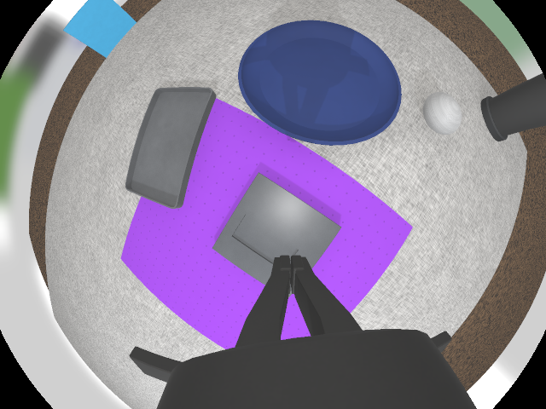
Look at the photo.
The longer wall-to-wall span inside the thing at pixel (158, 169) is 15.7 cm.
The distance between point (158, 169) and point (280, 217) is 17.8 cm.
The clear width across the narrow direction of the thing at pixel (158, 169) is 10.6 cm.
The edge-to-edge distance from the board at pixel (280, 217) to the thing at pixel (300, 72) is 4.8 cm.
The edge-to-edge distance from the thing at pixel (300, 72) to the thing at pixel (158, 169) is 3.9 cm.
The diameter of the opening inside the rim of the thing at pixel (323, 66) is 19.1 cm.
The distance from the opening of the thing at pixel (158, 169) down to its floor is 1.2 cm.
